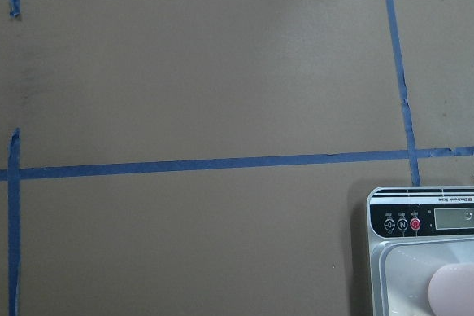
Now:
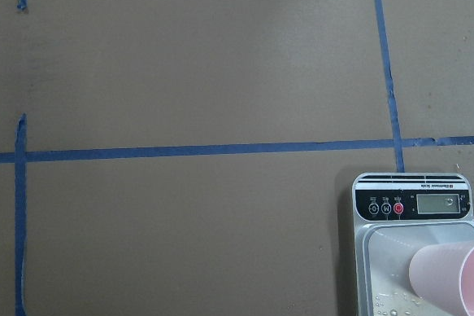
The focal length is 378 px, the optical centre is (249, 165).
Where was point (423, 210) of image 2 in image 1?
[441, 225]
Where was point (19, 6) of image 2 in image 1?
[11, 14]
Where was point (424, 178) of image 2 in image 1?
[442, 192]
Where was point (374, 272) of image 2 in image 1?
[391, 293]
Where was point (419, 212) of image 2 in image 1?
[436, 227]
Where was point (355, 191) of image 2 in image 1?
[370, 206]
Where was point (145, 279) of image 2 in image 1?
[148, 304]
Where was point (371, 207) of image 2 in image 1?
[386, 223]
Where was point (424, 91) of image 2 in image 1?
[440, 99]
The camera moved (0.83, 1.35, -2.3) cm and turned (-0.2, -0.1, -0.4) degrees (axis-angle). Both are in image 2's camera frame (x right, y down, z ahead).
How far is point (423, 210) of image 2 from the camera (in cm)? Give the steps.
Same point in image 1: (441, 225)
Lens distortion: small
Corrected for the turn = (441, 225) rotated by (0.2, 0.1, 0.4) degrees = (441, 225)
Parallax in x = 441 − 423 = 18 px
Pixels from centre = 441 − 249 = 192 px
Depth = (focal length × move right − pixels from centre × move ahead) ÷ parallax = (378 × 0.83 − 192 × (-2.3)) ÷ 18 = (313.74 − (-441.6)) ÷ 18 = 755.34 ÷ 18 = 42.0 cm
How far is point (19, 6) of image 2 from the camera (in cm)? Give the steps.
Same point in image 1: (11, 14)
Lens distortion: small
Corrected for the turn = (11, 14) rotated by (0.2, 0.1, 0.4) degrees = (13, 11)
Parallax in x = 13 − 19 = -6 px, too small to triangulate
Estimated depth ≈ 37.7 cm
